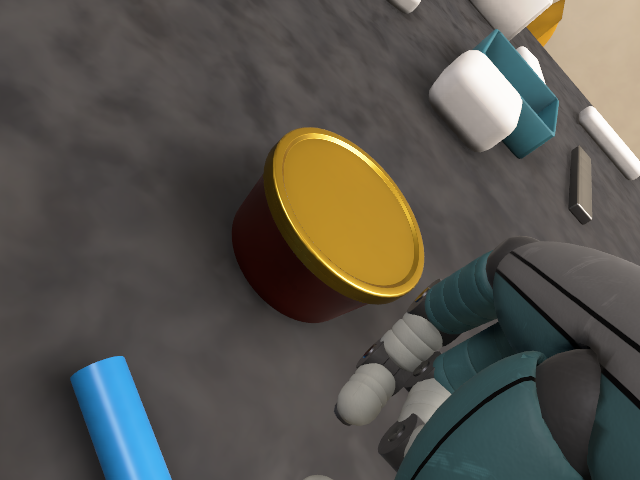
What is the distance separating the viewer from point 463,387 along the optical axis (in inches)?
3.23

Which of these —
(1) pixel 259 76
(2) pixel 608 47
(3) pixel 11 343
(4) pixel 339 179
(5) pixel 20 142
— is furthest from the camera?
(2) pixel 608 47

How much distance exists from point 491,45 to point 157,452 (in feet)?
2.31

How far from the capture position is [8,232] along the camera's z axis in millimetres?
228

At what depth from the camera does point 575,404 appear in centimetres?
7.0

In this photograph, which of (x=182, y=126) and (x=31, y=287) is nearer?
(x=31, y=287)

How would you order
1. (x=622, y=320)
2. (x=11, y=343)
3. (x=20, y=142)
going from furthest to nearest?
(x=20, y=142), (x=11, y=343), (x=622, y=320)

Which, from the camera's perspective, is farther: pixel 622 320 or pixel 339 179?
pixel 339 179

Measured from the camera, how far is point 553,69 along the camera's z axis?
1.09 meters

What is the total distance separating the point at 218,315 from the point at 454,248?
24.9 cm

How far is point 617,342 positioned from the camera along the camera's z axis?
0.07 metres

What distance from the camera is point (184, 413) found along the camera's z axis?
0.776ft

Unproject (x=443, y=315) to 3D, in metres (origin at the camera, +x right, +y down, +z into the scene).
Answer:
(0.031, 0.019, 0.141)

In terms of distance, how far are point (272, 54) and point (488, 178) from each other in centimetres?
27.4

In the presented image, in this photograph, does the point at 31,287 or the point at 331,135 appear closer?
the point at 31,287

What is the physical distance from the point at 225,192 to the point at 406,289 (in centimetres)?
11.6

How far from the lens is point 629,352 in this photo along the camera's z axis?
0.222 feet

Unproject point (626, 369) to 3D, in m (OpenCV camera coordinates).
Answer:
(0.036, 0.015, 0.066)

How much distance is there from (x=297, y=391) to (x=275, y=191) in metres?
0.10

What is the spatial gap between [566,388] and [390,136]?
436mm

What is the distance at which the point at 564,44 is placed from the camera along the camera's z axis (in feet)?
10.04

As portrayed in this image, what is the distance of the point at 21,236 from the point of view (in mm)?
230

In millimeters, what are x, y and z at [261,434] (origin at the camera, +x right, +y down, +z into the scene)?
(-26, 88, 255)
